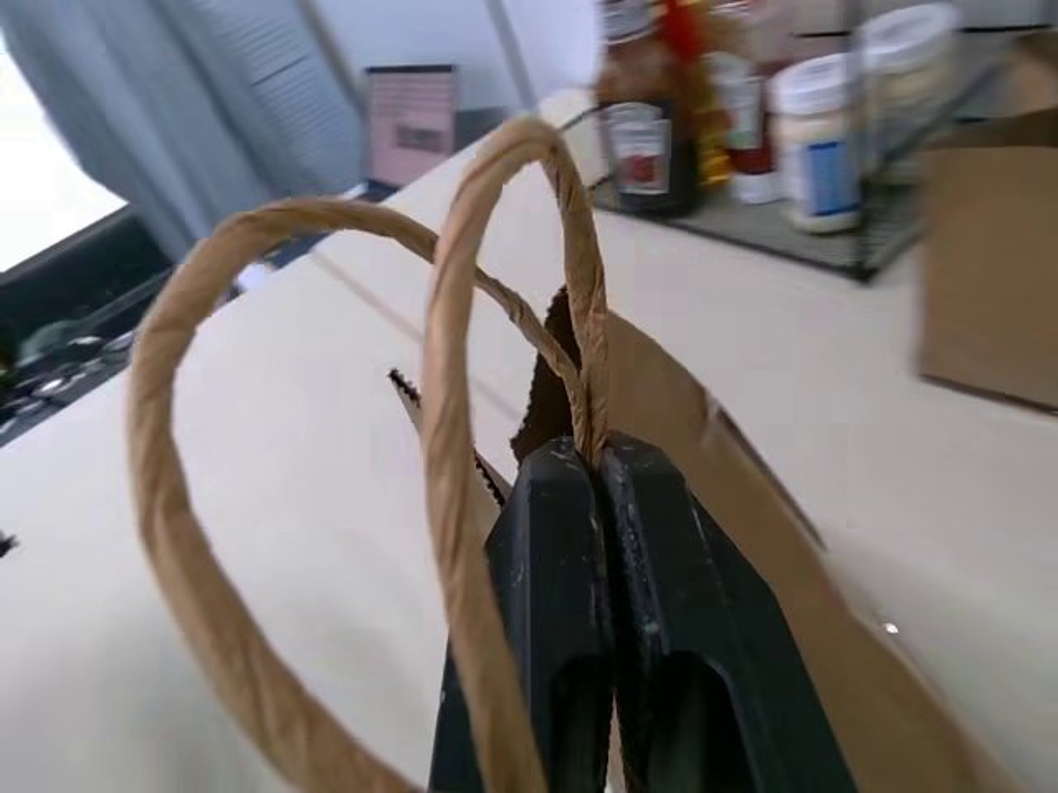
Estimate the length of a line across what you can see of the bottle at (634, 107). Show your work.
True span ≈ 6.8 cm
Edges: (600, 113), (691, 99)
Apparent span = √((691 - 600)² + (113 - 99)²) = 92 px
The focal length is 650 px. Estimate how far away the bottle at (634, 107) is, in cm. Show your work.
Distance = focal length · true span / apparent span = 650 · 6.8 / 92 = 48.0 cm
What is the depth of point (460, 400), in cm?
7.0
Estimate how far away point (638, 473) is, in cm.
7.7
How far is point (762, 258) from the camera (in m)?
0.442
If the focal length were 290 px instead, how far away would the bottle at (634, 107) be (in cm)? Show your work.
Distance = focal length · true span / apparent span = 290 · 6.8 / 92 = 21.4 cm
